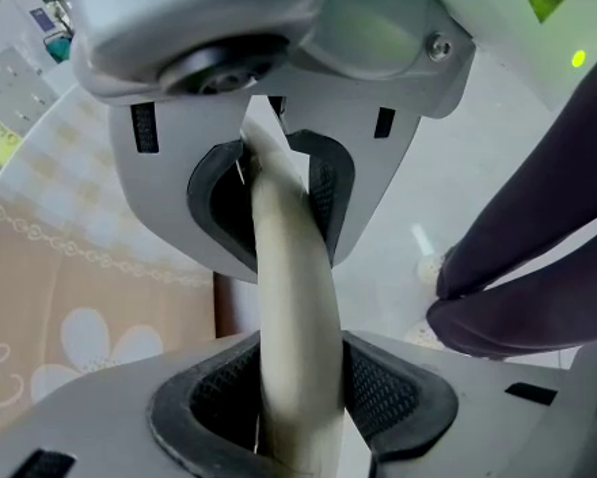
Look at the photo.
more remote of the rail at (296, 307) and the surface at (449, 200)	surface at (449, 200)
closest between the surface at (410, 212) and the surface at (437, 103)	surface at (437, 103)
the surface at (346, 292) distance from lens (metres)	0.71
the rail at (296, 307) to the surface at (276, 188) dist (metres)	0.05
